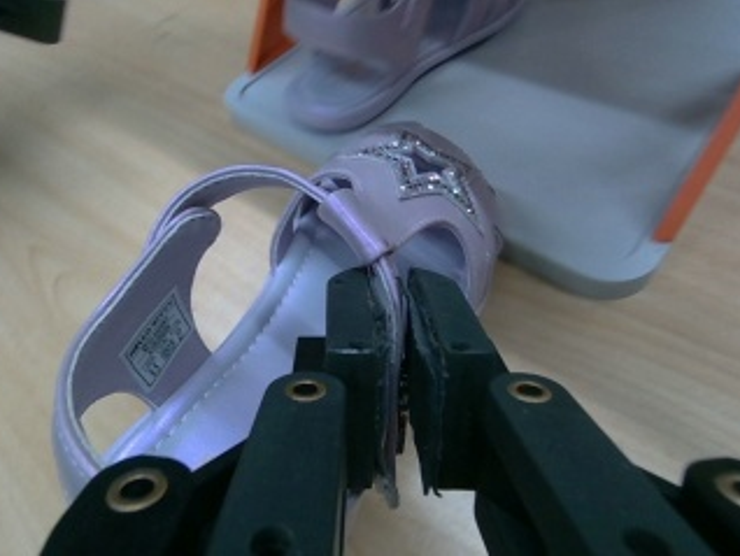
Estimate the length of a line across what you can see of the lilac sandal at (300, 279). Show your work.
Physical size ≈ 13.1 cm
Endpoints: (60, 381), (493, 198)
Size in the image = √((493 - 60)² + (381 - 198)²) = 470 px
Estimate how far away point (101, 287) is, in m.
0.232
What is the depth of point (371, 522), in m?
0.158
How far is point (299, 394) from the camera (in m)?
0.072
